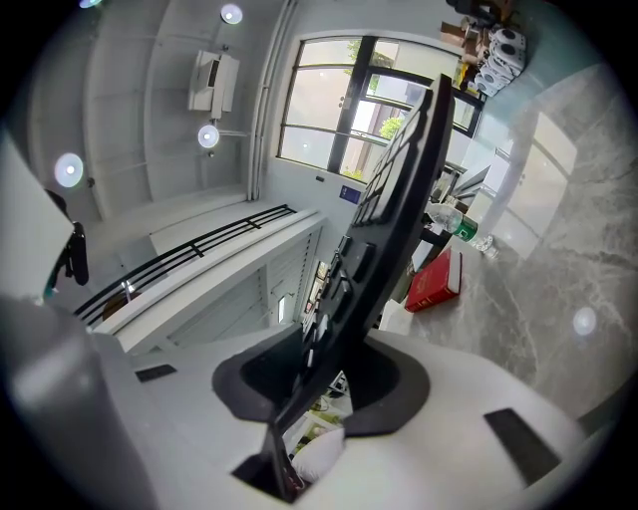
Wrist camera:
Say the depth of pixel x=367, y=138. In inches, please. Approximately 74.2 in.
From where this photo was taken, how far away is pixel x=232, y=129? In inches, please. The depth is 59.9 in.
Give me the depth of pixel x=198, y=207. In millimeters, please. Roughly 1628 mm from the viewpoint.
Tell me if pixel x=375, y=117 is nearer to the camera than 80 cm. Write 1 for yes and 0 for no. 0
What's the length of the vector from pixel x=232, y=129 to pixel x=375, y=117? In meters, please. That's roughly 2.015 m.
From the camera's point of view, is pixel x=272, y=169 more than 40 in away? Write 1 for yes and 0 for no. 1
